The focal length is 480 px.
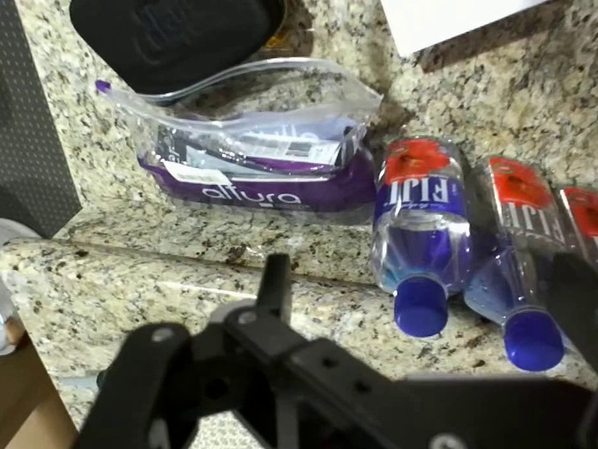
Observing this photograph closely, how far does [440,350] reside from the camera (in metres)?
0.37

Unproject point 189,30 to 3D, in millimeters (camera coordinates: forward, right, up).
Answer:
(325, -72, 129)

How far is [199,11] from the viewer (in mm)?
316

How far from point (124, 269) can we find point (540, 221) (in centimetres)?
32.0

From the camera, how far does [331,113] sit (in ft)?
1.28

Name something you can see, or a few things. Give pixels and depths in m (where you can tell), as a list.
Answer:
- black case [174,35]: 0.329 m
- clear plastic bag [258,159]

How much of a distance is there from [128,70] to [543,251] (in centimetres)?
30.9

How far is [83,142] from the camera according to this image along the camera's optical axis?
477 mm

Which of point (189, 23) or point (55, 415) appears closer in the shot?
point (189, 23)

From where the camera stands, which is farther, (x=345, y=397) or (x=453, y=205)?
(x=453, y=205)

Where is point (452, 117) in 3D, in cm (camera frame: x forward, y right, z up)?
(37.6, 12.4, 8.6)

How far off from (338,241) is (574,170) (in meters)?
0.21

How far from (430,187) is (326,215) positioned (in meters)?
0.12

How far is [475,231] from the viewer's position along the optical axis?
30.9 cm

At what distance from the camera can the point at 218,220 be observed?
47.0cm

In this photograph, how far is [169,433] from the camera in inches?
3.96

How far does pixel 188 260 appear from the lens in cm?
41.2

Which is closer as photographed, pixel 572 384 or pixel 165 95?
pixel 572 384
